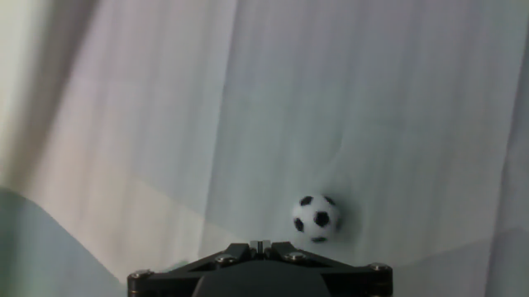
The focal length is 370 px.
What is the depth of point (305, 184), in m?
0.292
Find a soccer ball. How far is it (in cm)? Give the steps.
Pixel: (315, 213)
Endpoints: (293, 218), (340, 218)
Apparent size = 340 − 293 = 47 px
Physical size ≈ 3.5 cm
Distance = focal length × physical size / apparent size = 370 × 3.5 / 47 = 27.6 cm
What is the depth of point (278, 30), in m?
0.296
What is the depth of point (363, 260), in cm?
28.6
